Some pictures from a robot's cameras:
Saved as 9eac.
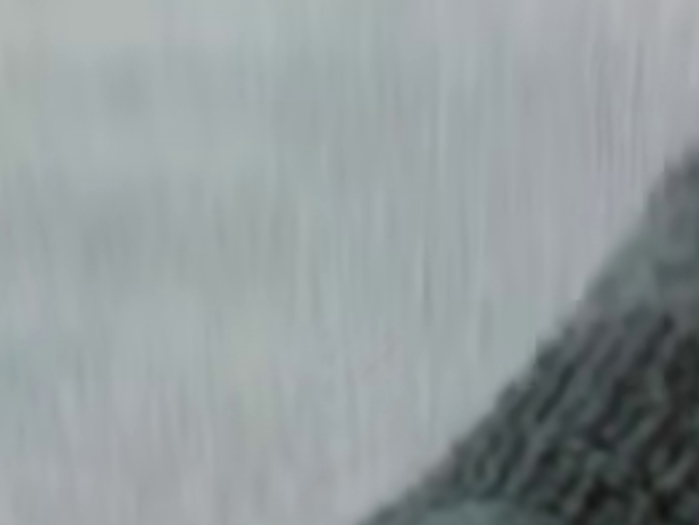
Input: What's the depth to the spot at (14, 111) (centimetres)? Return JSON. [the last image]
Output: {"estimate_cm": 46.6}
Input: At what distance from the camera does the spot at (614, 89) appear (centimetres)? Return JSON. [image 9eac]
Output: {"estimate_cm": 37.4}
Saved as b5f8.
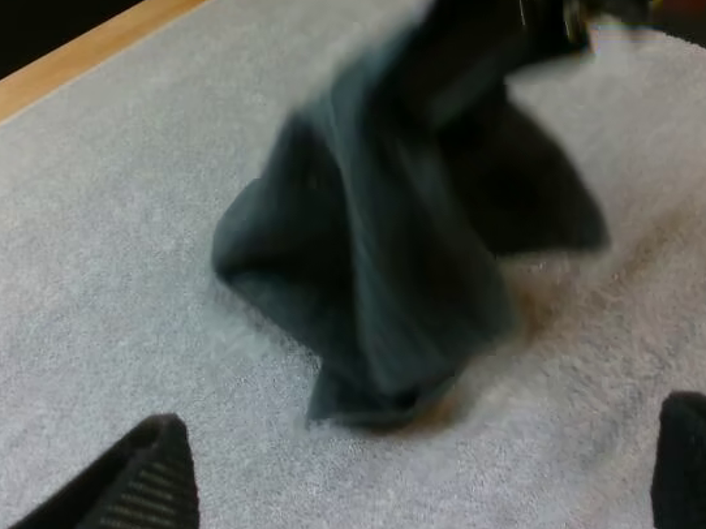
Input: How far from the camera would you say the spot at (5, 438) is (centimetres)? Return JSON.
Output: {"estimate_cm": 43.5}
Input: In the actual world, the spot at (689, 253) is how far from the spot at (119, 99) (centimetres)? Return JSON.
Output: {"estimate_cm": 42.6}
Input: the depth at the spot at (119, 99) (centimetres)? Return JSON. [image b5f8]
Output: {"estimate_cm": 61.9}
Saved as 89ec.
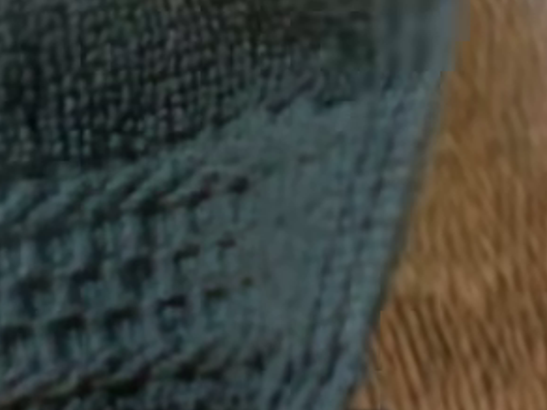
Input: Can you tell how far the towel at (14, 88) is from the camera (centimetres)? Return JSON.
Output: {"estimate_cm": 14.4}
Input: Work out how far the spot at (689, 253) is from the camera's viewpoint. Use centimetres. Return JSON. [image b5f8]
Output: {"estimate_cm": 47.9}
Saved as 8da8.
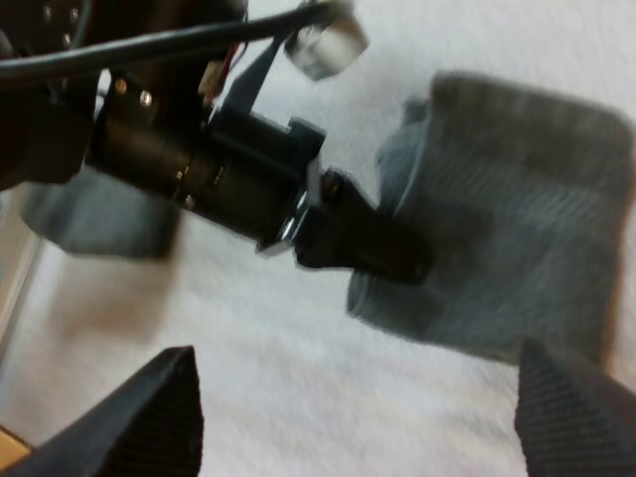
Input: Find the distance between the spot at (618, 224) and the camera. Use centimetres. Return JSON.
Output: {"estimate_cm": 38.3}
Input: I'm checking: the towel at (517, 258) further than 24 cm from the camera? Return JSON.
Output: {"estimate": true}
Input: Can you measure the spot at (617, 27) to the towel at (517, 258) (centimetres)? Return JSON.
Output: {"estimate_cm": 18.6}
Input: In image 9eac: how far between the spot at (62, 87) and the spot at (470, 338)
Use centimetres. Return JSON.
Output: {"estimate_cm": 15.7}
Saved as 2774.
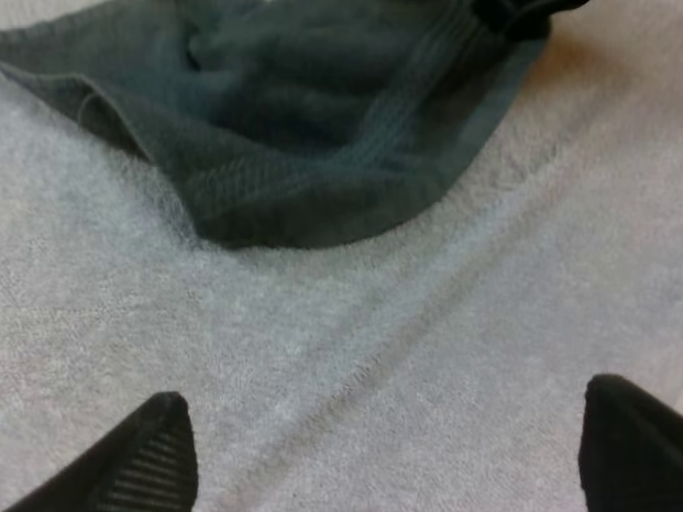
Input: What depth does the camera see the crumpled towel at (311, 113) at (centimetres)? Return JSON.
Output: {"estimate_cm": 39.9}
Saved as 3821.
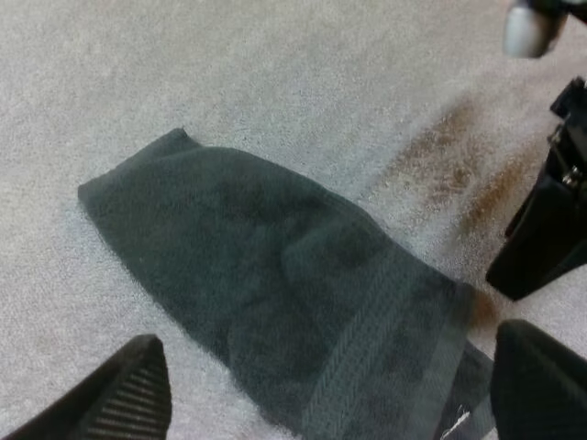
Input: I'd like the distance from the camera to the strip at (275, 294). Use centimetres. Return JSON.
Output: {"estimate_cm": 37.2}
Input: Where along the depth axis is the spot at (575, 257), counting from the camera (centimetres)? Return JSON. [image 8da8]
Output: {"estimate_cm": 37.8}
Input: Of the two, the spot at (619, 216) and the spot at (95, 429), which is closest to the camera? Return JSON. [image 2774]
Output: {"estimate": "spot at (95, 429)"}
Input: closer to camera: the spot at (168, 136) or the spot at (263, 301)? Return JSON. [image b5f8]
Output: {"estimate": "spot at (263, 301)"}
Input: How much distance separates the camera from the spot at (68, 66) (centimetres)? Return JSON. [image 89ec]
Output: {"estimate_cm": 14.3}
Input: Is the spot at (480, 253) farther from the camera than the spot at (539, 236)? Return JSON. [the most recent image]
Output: {"estimate": true}
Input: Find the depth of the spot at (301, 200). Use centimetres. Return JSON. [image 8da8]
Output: {"estimate_cm": 30.4}
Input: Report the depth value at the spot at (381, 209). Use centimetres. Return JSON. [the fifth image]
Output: {"estimate_cm": 38.4}
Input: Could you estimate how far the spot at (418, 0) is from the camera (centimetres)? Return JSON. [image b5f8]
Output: {"estimate_cm": 68.2}
